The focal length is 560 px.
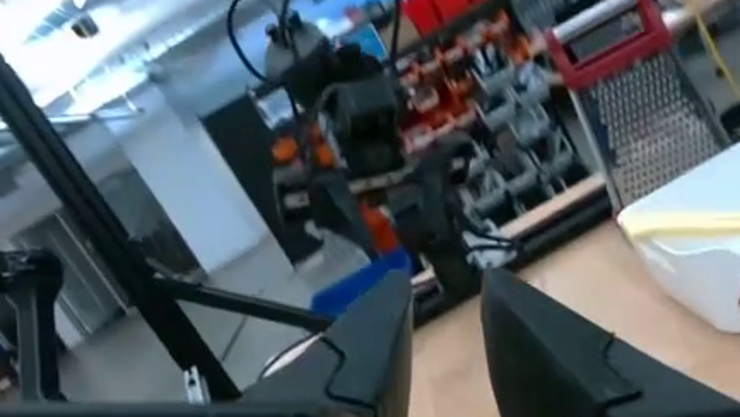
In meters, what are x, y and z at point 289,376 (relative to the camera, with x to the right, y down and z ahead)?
(-0.009, 0.019, 0.064)

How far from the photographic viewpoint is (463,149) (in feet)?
1.676

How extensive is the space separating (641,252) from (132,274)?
0.593 metres

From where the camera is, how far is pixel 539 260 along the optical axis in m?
0.708

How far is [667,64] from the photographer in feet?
1.803

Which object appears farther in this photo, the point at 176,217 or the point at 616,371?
the point at 176,217

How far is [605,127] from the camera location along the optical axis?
58.4cm

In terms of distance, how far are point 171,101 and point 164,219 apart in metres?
0.965

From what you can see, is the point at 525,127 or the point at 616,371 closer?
the point at 616,371

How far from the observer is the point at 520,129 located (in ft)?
7.147

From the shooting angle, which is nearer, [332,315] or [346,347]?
[346,347]

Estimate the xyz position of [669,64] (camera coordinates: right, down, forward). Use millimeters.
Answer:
(307, -148, 549)

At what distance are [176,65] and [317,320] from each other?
413.0cm

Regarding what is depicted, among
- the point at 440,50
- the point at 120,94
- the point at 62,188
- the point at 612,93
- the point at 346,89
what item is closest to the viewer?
the point at 346,89

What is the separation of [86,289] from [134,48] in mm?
1979

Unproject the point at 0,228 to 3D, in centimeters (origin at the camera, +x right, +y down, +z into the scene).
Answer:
(-293.7, 15.5, 447.4)

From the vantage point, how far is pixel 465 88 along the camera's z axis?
2.144m

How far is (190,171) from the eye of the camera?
4555 mm

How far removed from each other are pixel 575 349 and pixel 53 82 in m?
4.770

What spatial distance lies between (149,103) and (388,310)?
477.9 centimetres

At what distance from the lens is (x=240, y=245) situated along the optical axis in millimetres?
4677

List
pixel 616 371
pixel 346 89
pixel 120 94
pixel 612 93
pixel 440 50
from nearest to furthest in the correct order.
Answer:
pixel 616 371 < pixel 346 89 < pixel 612 93 < pixel 440 50 < pixel 120 94

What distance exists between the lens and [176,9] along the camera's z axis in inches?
164.11
